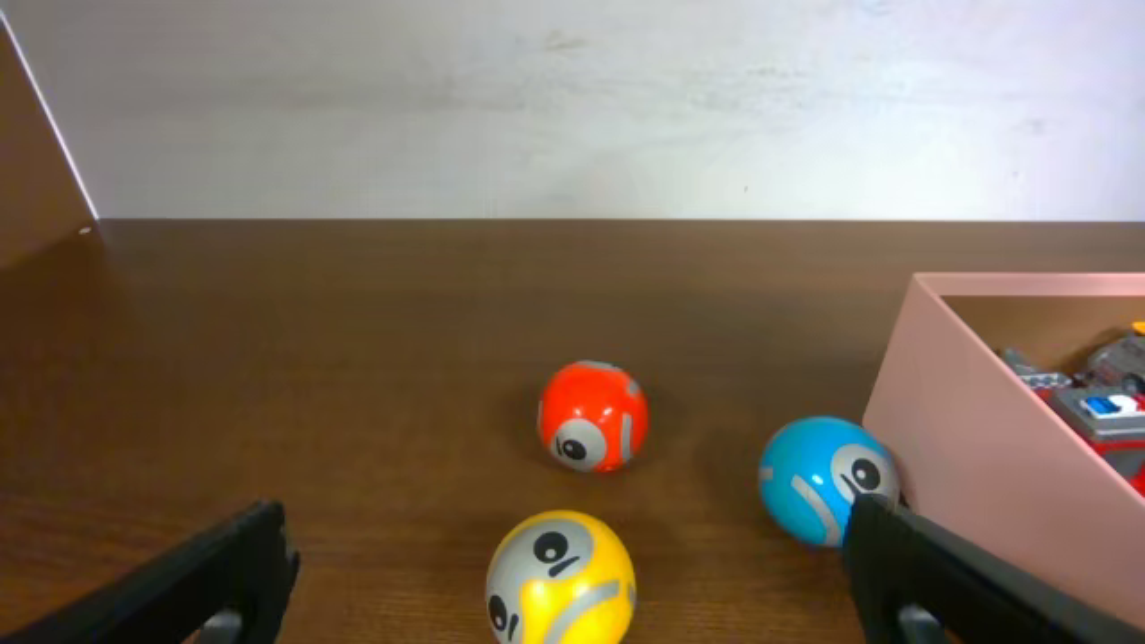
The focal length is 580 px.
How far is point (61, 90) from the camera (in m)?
0.572
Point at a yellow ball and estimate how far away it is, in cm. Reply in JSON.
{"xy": [562, 578], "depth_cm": 20.2}
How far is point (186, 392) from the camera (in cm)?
38.2
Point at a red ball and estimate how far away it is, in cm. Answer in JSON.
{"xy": [594, 405], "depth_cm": 29.0}
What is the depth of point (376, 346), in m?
0.426
